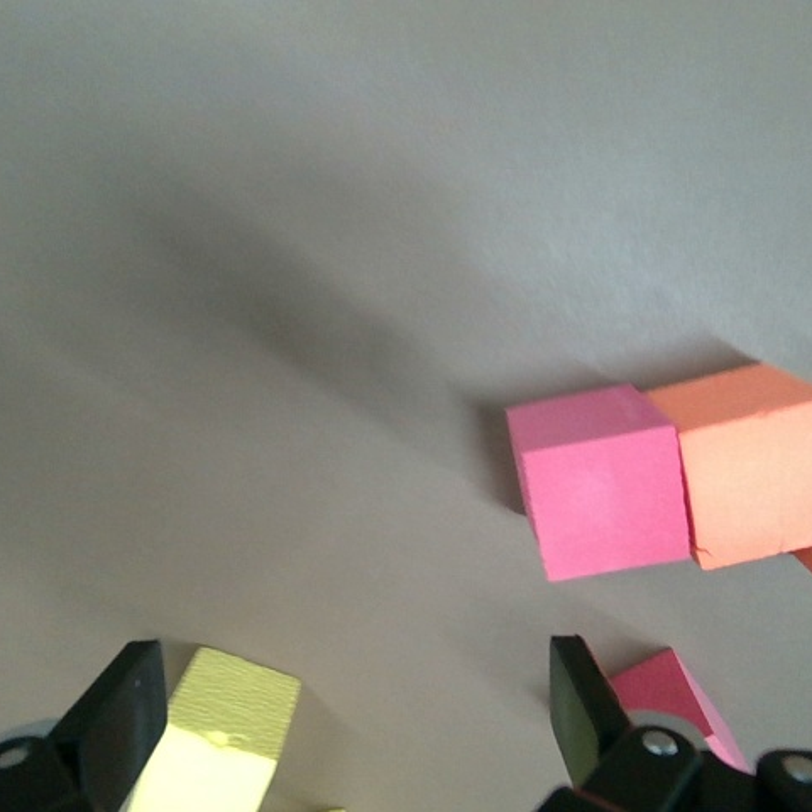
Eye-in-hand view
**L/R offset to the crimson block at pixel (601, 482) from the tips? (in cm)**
9.0 cm right

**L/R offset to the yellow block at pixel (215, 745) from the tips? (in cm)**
7.6 cm left

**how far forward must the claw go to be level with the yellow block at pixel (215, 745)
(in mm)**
133 mm

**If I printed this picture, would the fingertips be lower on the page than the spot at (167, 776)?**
no

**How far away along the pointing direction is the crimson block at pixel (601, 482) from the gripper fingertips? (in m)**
0.094 m

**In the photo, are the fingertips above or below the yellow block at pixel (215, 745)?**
above

